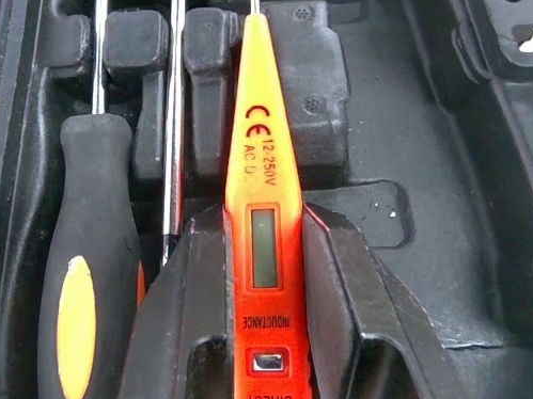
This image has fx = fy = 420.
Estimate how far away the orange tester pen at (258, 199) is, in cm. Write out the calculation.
Actual span ~ 1.6 cm
Endpoints: (224, 201), (301, 197)
Apparent span = sqrt((301 - 224)**2 + (201 - 197)**2) = 77 px
Distance from the camera = focal length * actual span / apparent span = 420 * 1.6 / 77 = 8.7 cm
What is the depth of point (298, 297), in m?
0.084
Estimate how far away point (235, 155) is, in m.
0.092
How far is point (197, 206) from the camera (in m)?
0.108
